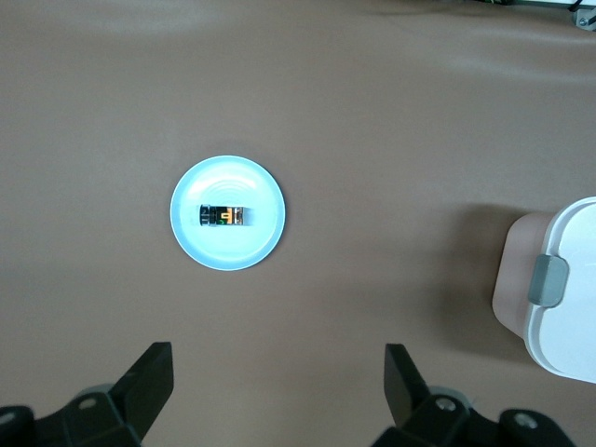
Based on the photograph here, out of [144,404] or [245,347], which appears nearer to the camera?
[144,404]

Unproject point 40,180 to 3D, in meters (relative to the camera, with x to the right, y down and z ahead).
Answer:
(-0.432, -0.078, 0.593)

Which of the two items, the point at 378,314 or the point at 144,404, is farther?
the point at 378,314

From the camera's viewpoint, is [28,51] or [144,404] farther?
[28,51]

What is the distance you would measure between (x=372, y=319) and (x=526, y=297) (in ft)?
0.76

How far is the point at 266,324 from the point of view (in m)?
0.61

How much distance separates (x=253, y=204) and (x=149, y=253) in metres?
0.19

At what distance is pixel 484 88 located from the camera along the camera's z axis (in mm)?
589

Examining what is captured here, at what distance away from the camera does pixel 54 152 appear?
59.0 cm

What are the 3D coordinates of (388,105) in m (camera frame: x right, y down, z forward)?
(0.144, -0.200, 0.590)

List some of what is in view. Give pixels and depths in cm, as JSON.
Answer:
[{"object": "switch", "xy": [223, 215], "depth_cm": 56.7}]

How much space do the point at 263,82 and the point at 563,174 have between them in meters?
0.52

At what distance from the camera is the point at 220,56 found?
0.58 meters

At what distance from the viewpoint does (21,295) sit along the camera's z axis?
0.60 m

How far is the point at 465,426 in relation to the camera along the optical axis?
0.319 ft

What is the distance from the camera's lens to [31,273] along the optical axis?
60.2 cm

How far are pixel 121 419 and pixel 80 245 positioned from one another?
1.959ft

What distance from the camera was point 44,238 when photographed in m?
0.60
